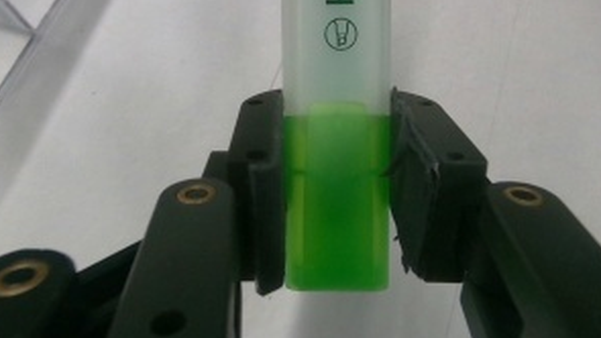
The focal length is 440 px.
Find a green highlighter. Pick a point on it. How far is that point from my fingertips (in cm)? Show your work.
Where the fingertips would meet: pixel (325, 152), depth ≈ 10.8 cm
Green highlighter: pixel (337, 84), depth ≈ 8.9 cm
Forward = object depth - fingertip depth = 8.9 - 10.8 = -1.9 cm
Right of the fingertips ≈ 0.2 cm
Down from the fingertips ≈ -1.3 cm
Distance = sqrt(forward^2 + right^2 + down^2) = sqrt((-1.9)^2 + 0.2^2 + (-1.3)^2) = 2.3 cm
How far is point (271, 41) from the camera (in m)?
0.193
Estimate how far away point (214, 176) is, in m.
0.085
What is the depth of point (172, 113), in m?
0.182
